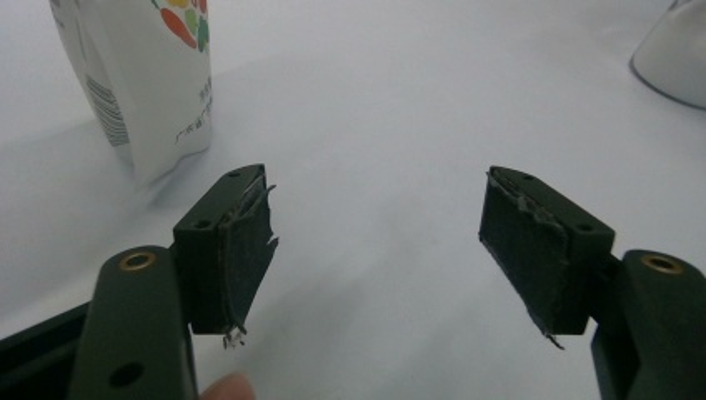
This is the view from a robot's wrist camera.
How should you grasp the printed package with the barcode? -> Close your jaws gently around its sides so you don't crush or tear it.
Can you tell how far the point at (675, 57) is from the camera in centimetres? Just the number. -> 24.5
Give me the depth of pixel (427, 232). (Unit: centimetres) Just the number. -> 15.7
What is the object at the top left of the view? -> It is a mostly white printed package with colourful shapes and a barcode on it.
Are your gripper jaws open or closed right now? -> Open, holding nothing
